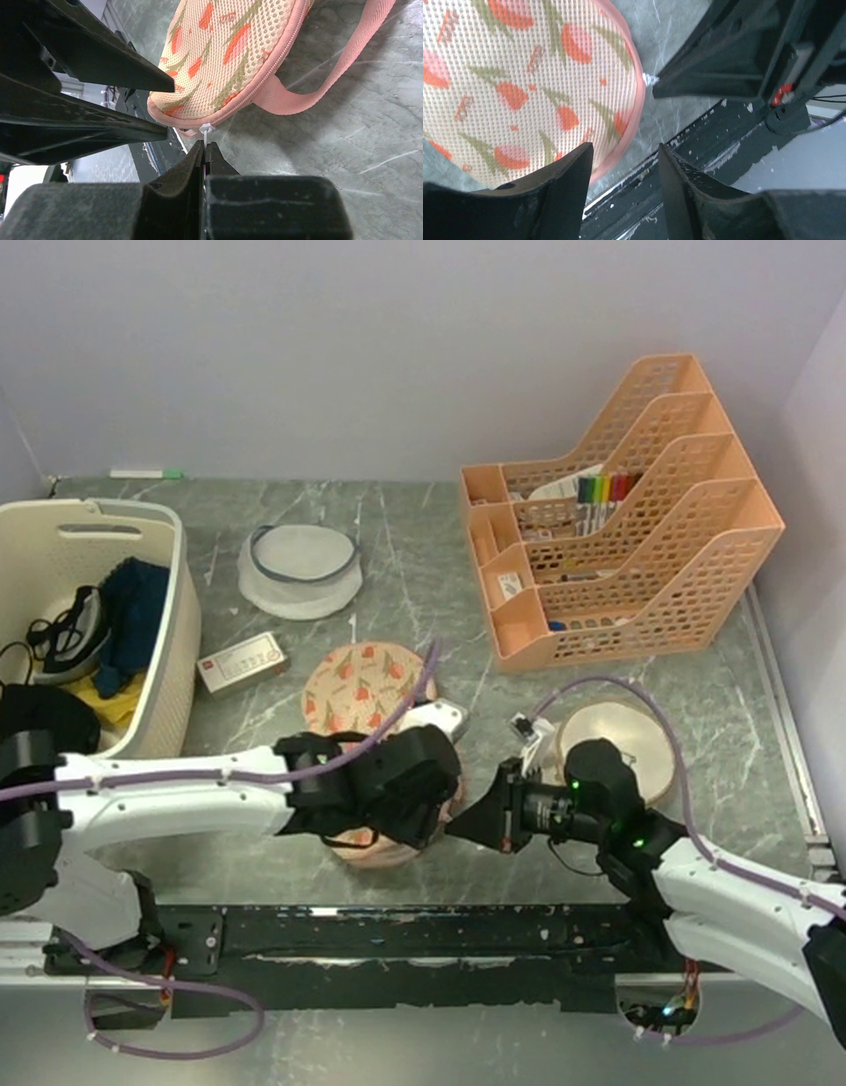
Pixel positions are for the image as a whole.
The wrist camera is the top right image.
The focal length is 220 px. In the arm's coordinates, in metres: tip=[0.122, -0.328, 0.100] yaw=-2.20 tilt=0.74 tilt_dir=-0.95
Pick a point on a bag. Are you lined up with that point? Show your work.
Bag: at (523, 85)
Going straight down, the gripper lands at: (614, 133)
Offset right in the picture ≈ -0.069 m
Offset up in the picture ≈ 0.041 m
Picture right, in the arm's axes = (cos(yaw), sin(yaw)) = (cos(-2.20), sin(-2.20)) = (-0.589, -0.808)
Picture up, in the arm's axes = (-sin(yaw), cos(yaw)) = (0.808, -0.589)
Move = offset right × picture right + offset up × picture up = -0.069 × (-0.589, -0.808) + 0.041 × (0.808, -0.589) = (0.074, 0.032) m
New position = tip + move = (0.122, -0.328) + (0.074, 0.032) = (0.196, -0.296) m
Distance to move = √(0.074² + 0.032²) = 0.081 m
Lined up (within 0.02 m)? 0.081 ≥ 0.02, so no
